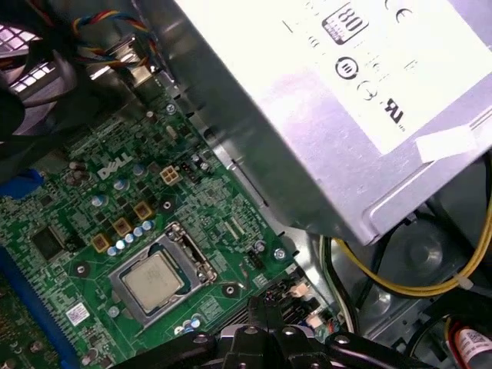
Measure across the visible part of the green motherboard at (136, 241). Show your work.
Actual span ≈ 16.0 cm
Edge pixels: (46, 306), (230, 174)
Span in the image = √((230 - 46)² + (306 - 174)²) = 226 px
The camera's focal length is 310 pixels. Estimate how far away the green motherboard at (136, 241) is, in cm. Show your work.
Depth = focal length · actual span / span in the image = 310 · 16.0 / 226 = 21.9 cm
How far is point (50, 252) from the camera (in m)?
0.212
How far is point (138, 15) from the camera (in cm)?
15.1
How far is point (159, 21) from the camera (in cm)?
12.5
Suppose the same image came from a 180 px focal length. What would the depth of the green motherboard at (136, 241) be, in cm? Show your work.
Depth = focal length · actual span / span in the image = 180 · 16.0 / 226 = 12.7 cm
